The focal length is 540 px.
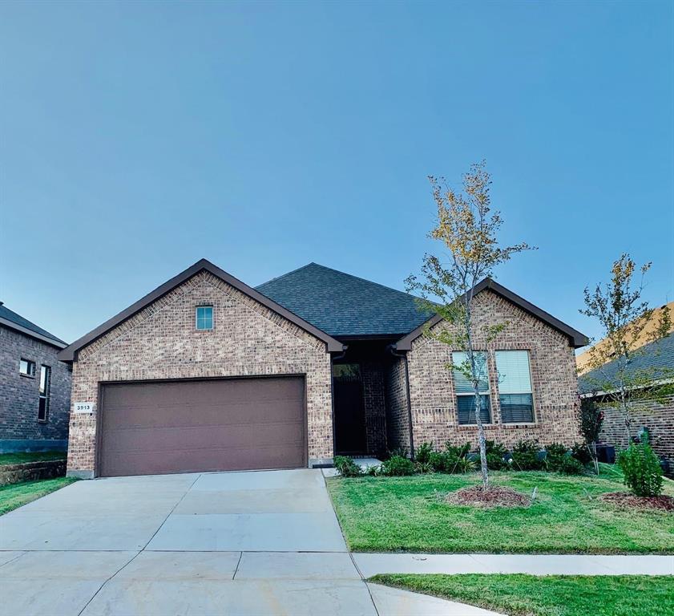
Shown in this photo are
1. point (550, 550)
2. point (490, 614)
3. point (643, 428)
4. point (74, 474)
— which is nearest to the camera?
point (490, 614)

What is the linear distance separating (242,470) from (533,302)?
357 inches

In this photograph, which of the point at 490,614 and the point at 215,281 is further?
the point at 215,281

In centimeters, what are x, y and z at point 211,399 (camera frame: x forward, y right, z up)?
(1390, -322, -233)

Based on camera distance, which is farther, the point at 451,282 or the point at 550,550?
the point at 451,282

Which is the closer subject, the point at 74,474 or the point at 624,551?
the point at 624,551

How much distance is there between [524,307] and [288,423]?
7.13m

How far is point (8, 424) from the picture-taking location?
1720 centimetres

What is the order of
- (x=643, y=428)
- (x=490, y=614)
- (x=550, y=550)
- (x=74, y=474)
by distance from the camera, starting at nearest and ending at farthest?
1. (x=490, y=614)
2. (x=550, y=550)
3. (x=74, y=474)
4. (x=643, y=428)

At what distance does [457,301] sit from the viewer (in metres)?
10.8

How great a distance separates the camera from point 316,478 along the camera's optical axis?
12.0 m

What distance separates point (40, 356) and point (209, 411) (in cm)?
957

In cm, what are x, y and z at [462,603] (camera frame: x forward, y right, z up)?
(504, 116, -274)

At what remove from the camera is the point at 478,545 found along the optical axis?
6.90 meters

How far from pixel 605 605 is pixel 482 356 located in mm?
9704

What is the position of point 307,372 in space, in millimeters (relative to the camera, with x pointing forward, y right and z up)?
(13891, -759, -1651)

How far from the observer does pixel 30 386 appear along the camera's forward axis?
61.9 ft

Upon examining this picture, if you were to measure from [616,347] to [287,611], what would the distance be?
27.4 feet

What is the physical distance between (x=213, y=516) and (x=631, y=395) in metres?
8.55

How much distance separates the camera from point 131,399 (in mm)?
13812

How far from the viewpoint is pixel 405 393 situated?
577 inches

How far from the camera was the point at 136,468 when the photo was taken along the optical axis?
44.1 ft

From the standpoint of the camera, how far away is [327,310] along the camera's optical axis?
17.2 m
